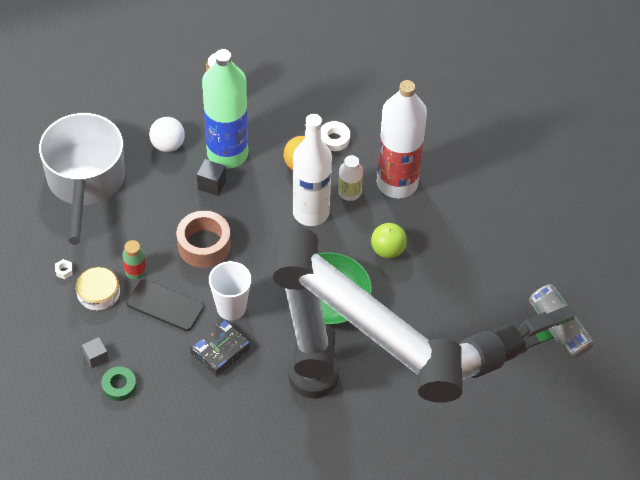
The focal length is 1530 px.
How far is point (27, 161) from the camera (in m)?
3.238
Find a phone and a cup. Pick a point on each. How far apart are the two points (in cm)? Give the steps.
Phone: at (165, 305), depth ≈ 303.5 cm
Cup: at (230, 289), depth ≈ 303.9 cm
Difference across the image ≈ 13.2 cm
Depth difference = 303.9 − 303.5 = 0.4 cm
Total distance = √(difference across the image² + depth difference²) = √(13.2² + 0.4²) = 13.2 cm
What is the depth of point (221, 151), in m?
3.191
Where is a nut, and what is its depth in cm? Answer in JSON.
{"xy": [62, 265], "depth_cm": 308.3}
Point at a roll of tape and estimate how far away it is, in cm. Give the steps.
Location: (203, 224)
Edges: (204, 211), (204, 267)
Apparent size = 267 − 211 = 56 px
Physical size ≈ 11.6 cm
Depth = focal length × physical size ÷ apparent size = 1530 × 11.6 ÷ 56 = 316.9 cm
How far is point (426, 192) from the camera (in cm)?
321.4
